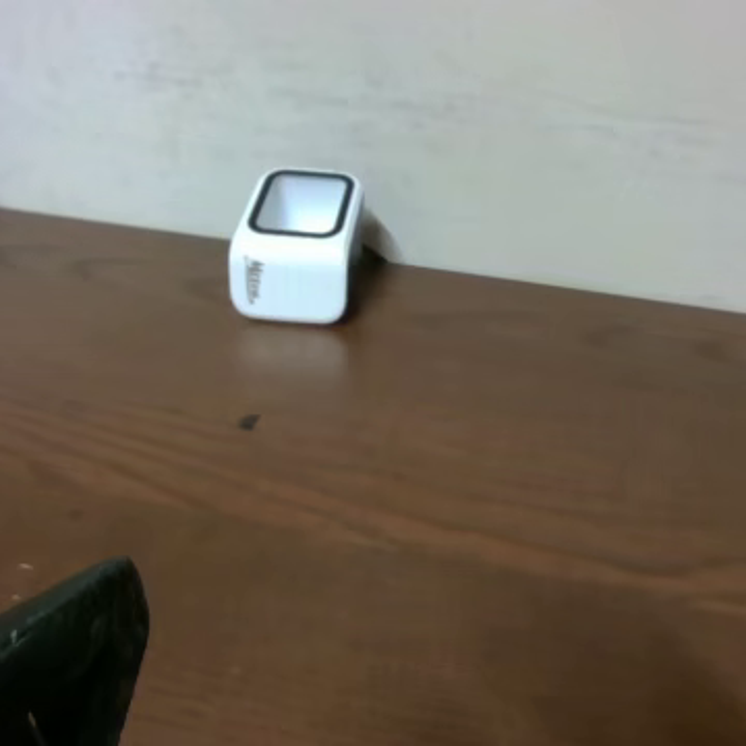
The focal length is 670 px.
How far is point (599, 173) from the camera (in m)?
0.55
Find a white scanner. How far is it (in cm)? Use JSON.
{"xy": [295, 251], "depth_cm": 48.3}
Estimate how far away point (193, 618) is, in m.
0.28
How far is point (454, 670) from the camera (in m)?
0.27
